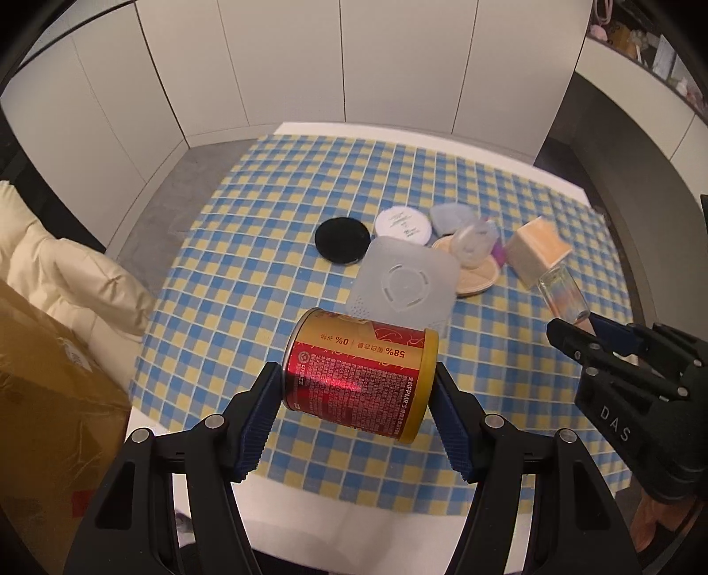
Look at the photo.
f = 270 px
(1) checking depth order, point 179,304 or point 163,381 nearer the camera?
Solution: Point 163,381.
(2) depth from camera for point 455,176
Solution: 312 millimeters.
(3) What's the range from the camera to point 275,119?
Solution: 1018 millimeters.
